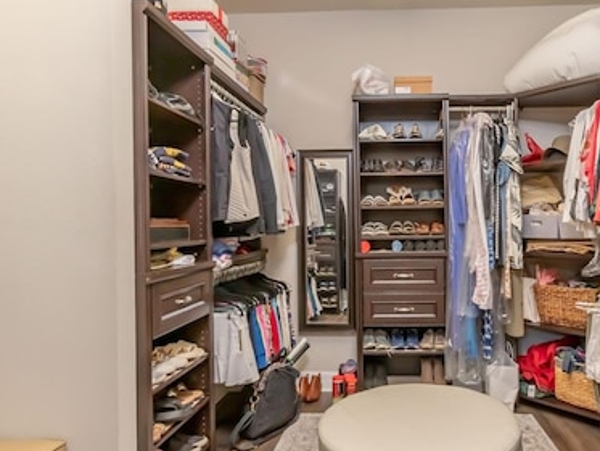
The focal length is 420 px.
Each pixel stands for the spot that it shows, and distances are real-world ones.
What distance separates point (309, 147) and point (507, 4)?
5.67 feet

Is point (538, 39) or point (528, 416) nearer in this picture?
point (528, 416)

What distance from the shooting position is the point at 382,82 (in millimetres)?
2822

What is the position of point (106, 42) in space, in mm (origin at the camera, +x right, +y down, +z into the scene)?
(-616, -607, 1603)

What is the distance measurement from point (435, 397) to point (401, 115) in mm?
1999

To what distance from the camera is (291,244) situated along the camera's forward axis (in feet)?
10.6

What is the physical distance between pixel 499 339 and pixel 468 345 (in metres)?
0.23

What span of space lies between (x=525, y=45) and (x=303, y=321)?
2571 millimetres

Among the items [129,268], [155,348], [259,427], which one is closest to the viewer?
[129,268]

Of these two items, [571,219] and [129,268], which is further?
[571,219]

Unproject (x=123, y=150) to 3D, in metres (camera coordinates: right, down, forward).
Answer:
(-0.59, -0.26, 1.64)

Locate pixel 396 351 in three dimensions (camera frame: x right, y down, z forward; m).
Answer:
(0.66, 0.85, 2.74)

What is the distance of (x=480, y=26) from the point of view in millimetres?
2899

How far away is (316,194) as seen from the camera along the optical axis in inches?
124

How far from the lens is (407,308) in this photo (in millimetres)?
2698

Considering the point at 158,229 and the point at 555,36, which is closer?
the point at 158,229

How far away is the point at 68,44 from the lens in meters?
1.62

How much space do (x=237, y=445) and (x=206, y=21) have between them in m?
2.21

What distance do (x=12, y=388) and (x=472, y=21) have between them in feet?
10.6

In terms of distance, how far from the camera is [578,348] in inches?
91.1

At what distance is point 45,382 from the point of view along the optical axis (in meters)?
1.64

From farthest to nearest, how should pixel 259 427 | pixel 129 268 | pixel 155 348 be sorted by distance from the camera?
pixel 259 427 → pixel 155 348 → pixel 129 268

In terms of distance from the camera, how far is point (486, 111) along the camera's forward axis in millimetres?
2742
